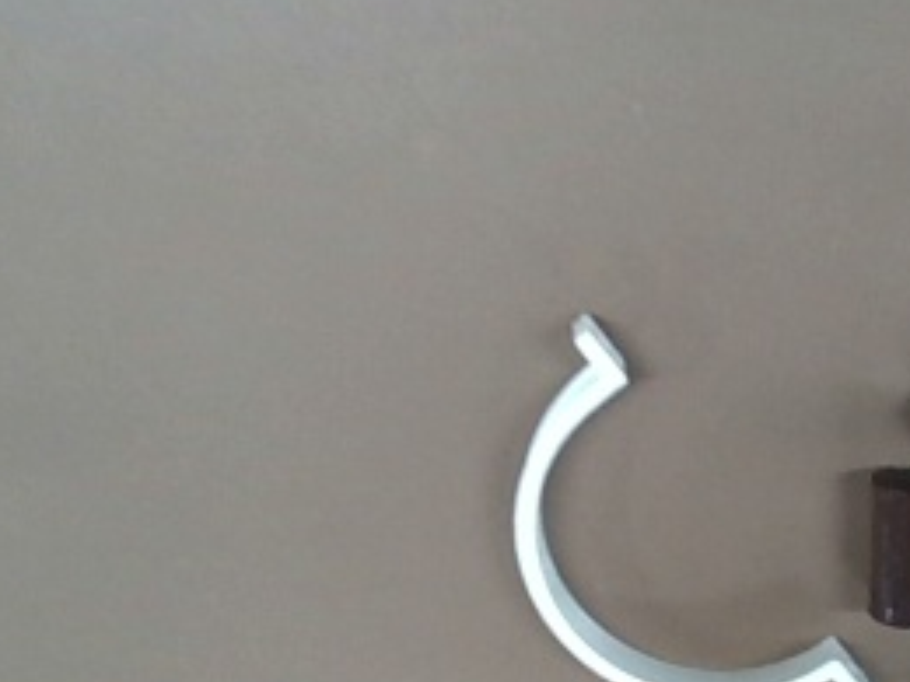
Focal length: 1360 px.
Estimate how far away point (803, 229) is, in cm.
52.8
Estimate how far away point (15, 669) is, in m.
0.613
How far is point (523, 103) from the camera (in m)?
0.517
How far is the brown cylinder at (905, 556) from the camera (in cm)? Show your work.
True span ≈ 6.6 cm
Endpoints: (903, 627), (909, 467)
Apparent span = √((909 − 903)² + (627 − 467)²) = 160 px
Depth = focal length × true span ÷ apparent span = 1360 × 6.6 ÷ 160 = 56.1 cm
